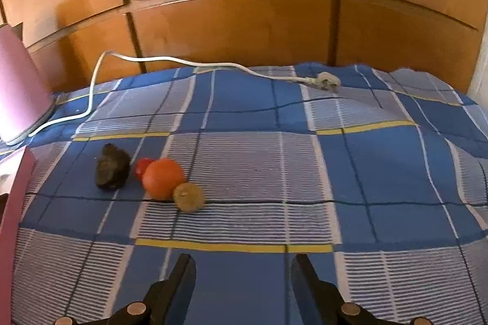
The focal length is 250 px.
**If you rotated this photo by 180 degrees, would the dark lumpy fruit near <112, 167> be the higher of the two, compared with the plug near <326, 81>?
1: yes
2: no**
1

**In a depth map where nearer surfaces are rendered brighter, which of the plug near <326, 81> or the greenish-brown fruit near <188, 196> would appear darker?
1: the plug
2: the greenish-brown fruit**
1

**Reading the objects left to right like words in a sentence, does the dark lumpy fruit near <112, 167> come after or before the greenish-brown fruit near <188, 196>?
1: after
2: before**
2

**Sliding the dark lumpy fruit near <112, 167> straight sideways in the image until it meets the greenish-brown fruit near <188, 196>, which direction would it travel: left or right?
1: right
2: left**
1

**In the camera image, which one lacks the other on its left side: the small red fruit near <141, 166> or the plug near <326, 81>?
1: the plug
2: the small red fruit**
2

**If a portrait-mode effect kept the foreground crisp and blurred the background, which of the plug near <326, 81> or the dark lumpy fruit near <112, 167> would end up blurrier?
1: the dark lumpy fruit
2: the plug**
2

